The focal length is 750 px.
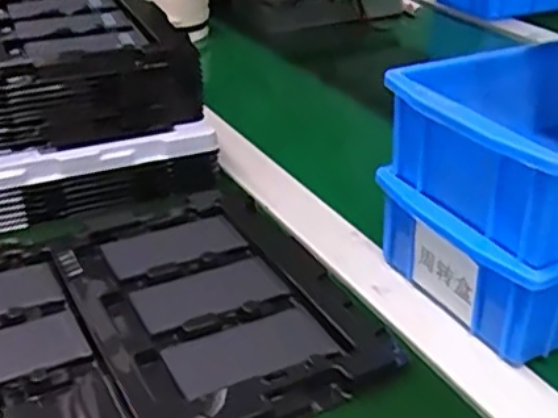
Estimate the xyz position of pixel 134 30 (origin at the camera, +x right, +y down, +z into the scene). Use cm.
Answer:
(-11.7, -14.5, 61.5)

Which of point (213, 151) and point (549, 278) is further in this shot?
point (213, 151)

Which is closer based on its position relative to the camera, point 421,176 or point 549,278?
point 549,278

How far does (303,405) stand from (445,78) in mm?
212

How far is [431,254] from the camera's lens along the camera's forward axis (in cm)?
44.1

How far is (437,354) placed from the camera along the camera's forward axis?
1.352 feet

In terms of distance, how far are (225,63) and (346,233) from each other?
0.471 m

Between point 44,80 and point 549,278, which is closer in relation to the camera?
point 549,278

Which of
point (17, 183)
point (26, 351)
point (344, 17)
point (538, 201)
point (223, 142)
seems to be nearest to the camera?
point (538, 201)

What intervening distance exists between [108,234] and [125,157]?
0.216 ft

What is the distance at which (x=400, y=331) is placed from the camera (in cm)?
42.4

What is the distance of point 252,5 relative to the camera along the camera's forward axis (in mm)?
986

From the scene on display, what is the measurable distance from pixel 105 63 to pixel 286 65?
1.386ft

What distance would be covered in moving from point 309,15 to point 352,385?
629 millimetres

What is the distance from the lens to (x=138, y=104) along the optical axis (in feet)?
1.814

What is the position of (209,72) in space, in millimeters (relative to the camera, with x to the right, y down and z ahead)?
(-85, -166, 924)

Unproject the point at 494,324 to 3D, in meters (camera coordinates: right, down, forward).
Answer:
(0.115, 0.062, 0.401)

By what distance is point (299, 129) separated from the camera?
0.967 metres

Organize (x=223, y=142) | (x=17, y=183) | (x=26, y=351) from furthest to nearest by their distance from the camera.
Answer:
(x=223, y=142)
(x=17, y=183)
(x=26, y=351)

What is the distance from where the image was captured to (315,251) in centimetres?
48.5

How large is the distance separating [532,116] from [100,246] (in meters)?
0.299

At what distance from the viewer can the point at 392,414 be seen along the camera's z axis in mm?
373

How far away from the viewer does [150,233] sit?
1.685 feet
